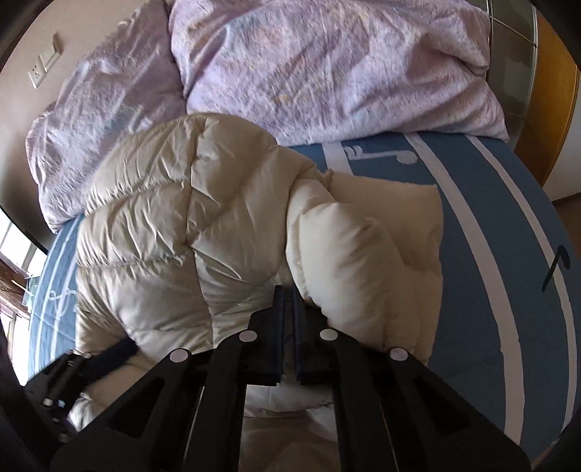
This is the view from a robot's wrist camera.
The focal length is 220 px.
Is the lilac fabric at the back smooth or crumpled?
The lilac fabric is crumpled.

How far back from the lens is the jacket at 145,225 in inches?
Looks like 3.9 inches.

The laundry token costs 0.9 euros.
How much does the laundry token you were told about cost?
0.9 euros

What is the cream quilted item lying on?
Dark blue striped fabric

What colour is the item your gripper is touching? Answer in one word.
Cream

